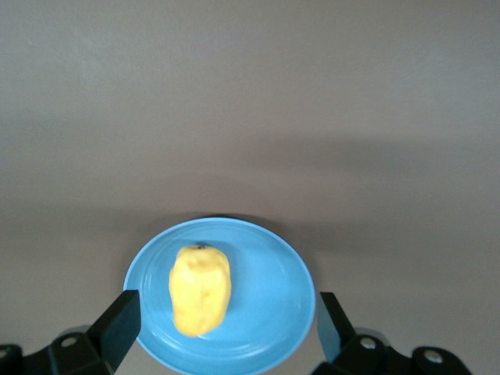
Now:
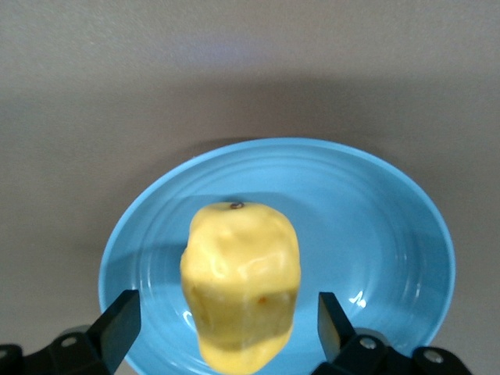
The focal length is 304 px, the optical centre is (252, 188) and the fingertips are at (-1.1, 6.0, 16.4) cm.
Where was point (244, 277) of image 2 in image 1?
[199, 282]
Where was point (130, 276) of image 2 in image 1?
[140, 279]
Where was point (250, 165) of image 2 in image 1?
[211, 226]
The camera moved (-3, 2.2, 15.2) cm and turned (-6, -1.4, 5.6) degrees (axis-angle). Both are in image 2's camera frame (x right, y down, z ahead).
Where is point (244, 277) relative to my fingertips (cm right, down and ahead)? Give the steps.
In image 1: (199, 282)
Lens distortion: small
With the camera's turn undone = (199, 282) rotated by (6, 1.4, -5.6) degrees = (216, 252)
Parallax in x = 216 − 244 = -28 px
Pixels from centre = 216 − 252 = -36 px
Depth = (focal length × move right − pixels from centre × move ahead) ÷ parallax = (304 × (-3) − (-36) × 15.2) ÷ (-28) = (-912 − (-547.2)) ÷ (-28) = -364.8 ÷ (-28) = 13.0 cm
Right of the camera = (x − centre x) × depth ÷ focal length = (244 − 252) × 13.0 ÷ 304 = -0.3 cm
Down from the camera = (y − centre y) × depth ÷ focal length = (277 − 188) × 13.0 ÷ 304 = 3.8 cm
Offset = (right, down, depth) − fingertips = (-0.3, 3.8, 13.0) − (-1.1, 6.0, 16.4) = (0.8, -2.2, -3.4) cm
Is that point where the fingertips would close? no
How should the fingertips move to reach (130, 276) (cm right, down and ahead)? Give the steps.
In image 1: (140, 279)
Lens distortion: small
With the camera's turn undone = (140, 279) rotated by (6, 1.4, -5.6) degrees = (159, 254)
Parallax in x = 159 − 130 = 29 px
Pixels from centre = 159 − 252 = -93 px
Depth = (focal length × move right − pixels from centre × move ahead) ÷ parallax = (304 × (-3) − (-93) × 15.2) ÷ 29 = (-912 − (-1413.6)) ÷ 29 = 501.6 ÷ 29 = 17.3 cm
Right of the camera = (x − centre x) × depth ÷ focal length = (130 − 252) × 17.3 ÷ 304 = -6.9 cm
Down from the camera = (y − centre y) × depth ÷ focal length = (276 − 188) × 17.3 ÷ 304 = 5.0 cm
Offset = (right, down, depth) − fingertips = (-6.9, 5.0, 17.3) − (-1.1, 6.0, 16.4) = (-5.8, -1.0, 0.9) cm
Is that point where the fingertips would close? no
